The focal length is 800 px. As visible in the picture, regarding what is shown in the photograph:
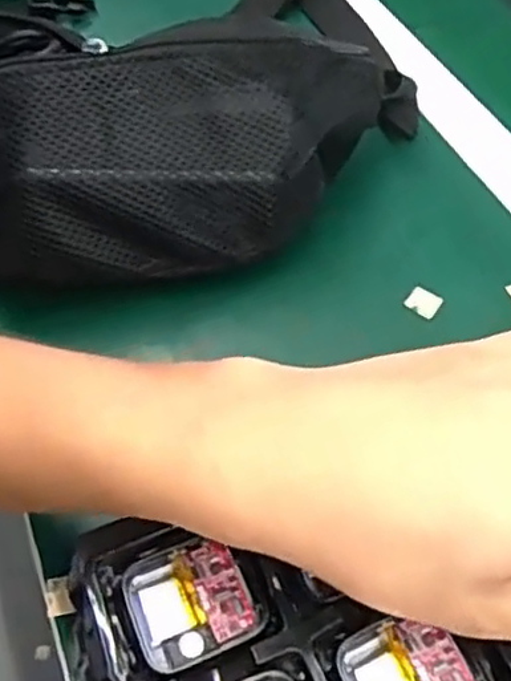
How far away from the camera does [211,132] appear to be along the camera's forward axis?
1.262 ft

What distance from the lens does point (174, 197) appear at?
382mm

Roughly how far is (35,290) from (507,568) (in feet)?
0.90

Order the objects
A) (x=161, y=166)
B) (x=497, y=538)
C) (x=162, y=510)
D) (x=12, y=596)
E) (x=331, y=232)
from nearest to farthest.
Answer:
(x=497, y=538) < (x=162, y=510) < (x=161, y=166) < (x=331, y=232) < (x=12, y=596)

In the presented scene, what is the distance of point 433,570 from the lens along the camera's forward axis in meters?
0.23

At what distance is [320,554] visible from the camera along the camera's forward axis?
23.0cm

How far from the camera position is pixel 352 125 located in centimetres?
43.1

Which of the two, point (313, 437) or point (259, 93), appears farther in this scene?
point (259, 93)

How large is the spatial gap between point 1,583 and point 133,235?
772mm

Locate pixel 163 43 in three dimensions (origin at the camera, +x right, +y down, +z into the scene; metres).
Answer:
(-0.045, -0.145, 0.381)

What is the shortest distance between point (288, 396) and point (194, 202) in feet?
0.57

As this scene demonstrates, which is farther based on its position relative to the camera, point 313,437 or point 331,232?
point 331,232

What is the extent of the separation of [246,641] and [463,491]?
9.0 cm

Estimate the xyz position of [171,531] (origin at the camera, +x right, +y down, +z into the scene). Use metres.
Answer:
(-0.028, 0.063, 0.276)

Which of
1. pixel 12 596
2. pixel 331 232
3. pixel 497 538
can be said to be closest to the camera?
pixel 497 538

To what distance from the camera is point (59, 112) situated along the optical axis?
362 millimetres

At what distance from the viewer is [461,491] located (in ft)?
0.73

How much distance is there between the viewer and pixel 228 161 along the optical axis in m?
0.39

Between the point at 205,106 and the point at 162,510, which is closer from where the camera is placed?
the point at 162,510

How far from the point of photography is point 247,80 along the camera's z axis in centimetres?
39.4

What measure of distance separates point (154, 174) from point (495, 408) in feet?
0.68

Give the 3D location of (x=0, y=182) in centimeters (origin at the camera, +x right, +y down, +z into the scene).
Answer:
(-11.8, -7.4, 36.9)
